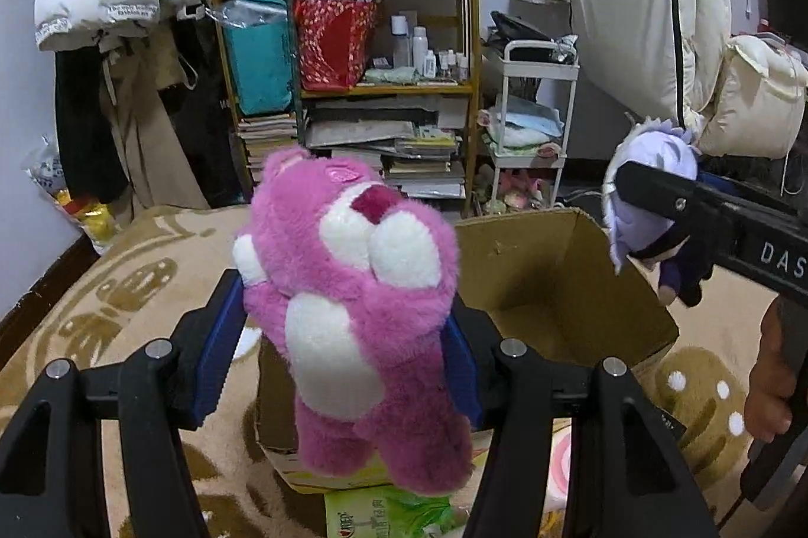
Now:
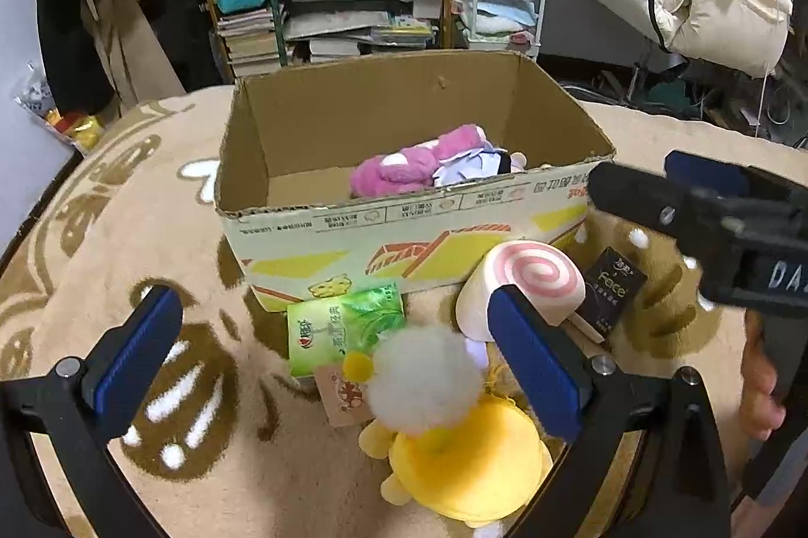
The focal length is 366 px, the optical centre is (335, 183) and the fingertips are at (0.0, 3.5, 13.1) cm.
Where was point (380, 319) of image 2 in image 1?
[427, 513]
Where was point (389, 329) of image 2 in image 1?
[436, 522]
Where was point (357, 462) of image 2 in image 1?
out of view
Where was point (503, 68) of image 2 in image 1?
[557, 228]
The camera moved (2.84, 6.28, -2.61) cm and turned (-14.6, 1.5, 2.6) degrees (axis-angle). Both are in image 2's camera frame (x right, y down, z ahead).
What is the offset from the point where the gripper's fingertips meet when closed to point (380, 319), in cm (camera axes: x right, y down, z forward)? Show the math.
Match in image 1: (427, 513)
Lens distortion: too large to triangulate
Depth ≈ 21.1 cm
Right of the camera ≈ 2.8 cm
Down from the camera ≈ 8.4 cm
Offset = (right, down, depth) - fingertips = (2.8, 8.4, 21.1) - (0.0, 3.5, 13.1) = (2.8, 4.9, 8.0) cm
Between the fingers? no
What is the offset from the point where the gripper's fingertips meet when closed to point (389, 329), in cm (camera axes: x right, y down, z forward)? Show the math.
Match in image 1: (436, 522)
Lens distortion: too large to triangulate
Depth ≈ 20.6 cm
Right of the camera ≈ 3.3 cm
Down from the camera ≈ 8.8 cm
Offset = (right, down, depth) - fingertips = (3.3, 8.8, 20.6) - (0.0, 3.5, 13.1) = (3.3, 5.3, 7.5) cm
Between the fingers? no
